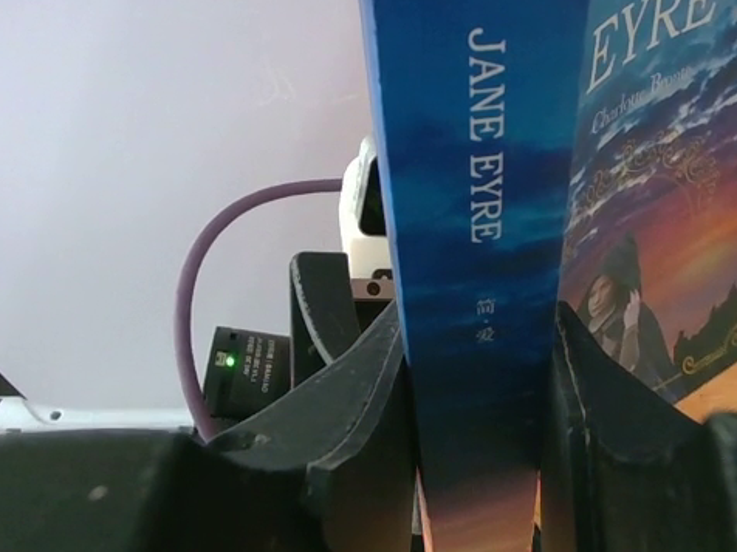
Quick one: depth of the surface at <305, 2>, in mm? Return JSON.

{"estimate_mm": 653}

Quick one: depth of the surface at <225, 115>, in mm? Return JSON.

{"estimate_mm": 685}

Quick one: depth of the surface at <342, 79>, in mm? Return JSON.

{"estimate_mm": 690}

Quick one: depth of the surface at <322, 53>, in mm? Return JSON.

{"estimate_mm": 676}

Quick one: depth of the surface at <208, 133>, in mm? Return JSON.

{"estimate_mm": 689}

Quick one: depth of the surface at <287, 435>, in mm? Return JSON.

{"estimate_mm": 79}

